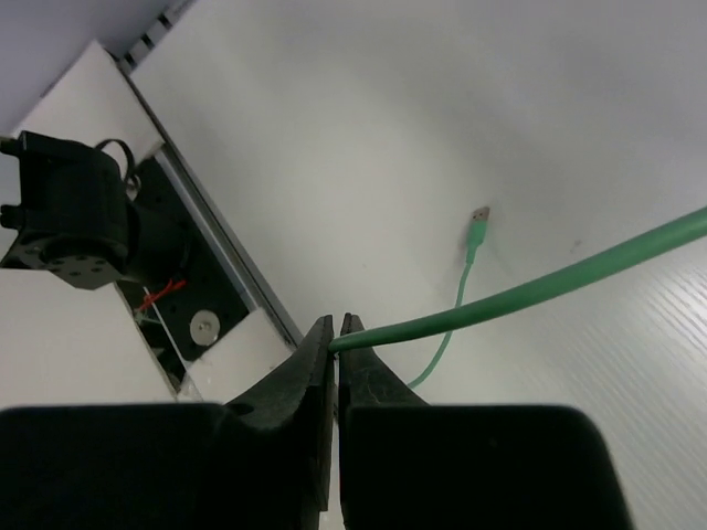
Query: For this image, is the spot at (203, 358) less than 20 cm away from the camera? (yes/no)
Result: no
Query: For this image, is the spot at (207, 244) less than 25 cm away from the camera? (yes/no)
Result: no
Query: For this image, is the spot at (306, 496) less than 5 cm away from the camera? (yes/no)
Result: no
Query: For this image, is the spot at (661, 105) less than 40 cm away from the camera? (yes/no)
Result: yes
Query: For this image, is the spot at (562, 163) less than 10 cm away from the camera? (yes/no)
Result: no
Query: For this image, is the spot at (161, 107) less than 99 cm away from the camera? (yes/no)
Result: yes
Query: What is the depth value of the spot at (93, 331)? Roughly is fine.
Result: 42 cm
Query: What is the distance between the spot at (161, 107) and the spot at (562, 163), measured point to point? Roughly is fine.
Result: 37 cm
